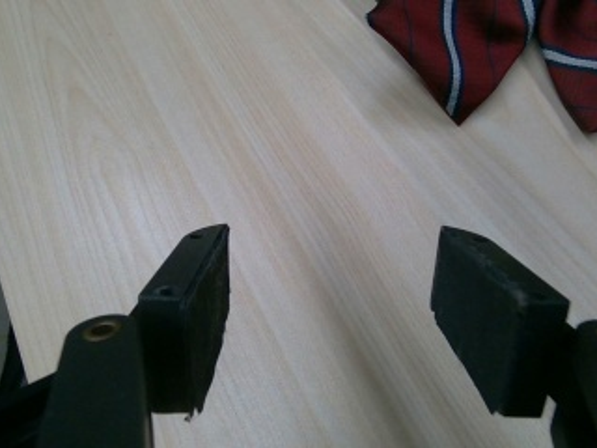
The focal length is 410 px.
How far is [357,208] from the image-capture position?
17.4cm

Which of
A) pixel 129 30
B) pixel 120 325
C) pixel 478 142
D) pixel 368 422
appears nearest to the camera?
pixel 120 325

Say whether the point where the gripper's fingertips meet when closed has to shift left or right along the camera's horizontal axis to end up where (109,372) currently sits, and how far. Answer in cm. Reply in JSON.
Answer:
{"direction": "left", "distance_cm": 3.4}

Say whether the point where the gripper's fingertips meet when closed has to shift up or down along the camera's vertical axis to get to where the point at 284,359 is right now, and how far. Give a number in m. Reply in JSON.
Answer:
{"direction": "down", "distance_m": 0.047}

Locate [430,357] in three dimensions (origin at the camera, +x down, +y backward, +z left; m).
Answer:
(0.050, -0.153, -0.049)

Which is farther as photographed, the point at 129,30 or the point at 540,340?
the point at 129,30

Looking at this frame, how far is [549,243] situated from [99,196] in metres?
0.199

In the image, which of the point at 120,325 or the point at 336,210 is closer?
the point at 120,325

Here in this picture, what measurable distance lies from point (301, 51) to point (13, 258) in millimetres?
174

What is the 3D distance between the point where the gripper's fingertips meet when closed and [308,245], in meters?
0.060

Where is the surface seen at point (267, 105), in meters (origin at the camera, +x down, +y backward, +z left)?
(-0.057, -0.196, 0.015)

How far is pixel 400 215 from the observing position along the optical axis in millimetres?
170

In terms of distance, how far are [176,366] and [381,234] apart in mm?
115

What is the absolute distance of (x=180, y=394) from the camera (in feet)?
0.237

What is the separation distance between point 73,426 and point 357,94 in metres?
0.174

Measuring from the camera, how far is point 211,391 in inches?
6.36

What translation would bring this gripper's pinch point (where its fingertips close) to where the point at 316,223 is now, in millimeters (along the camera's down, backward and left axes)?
(-7, -63, 0)

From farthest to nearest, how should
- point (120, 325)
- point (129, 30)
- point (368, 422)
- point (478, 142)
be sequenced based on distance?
point (129, 30), point (478, 142), point (368, 422), point (120, 325)

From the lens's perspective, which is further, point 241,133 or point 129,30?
point 129,30

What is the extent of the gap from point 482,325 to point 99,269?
16.5 cm

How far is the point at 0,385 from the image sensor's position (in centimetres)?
24.1

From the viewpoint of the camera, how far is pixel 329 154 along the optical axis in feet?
0.602

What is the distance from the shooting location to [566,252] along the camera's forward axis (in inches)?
6.15

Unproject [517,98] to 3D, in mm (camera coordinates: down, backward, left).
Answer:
(-55, -177, -95)

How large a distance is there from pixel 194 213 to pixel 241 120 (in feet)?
0.166

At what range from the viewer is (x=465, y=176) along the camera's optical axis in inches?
6.72

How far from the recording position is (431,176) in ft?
0.568
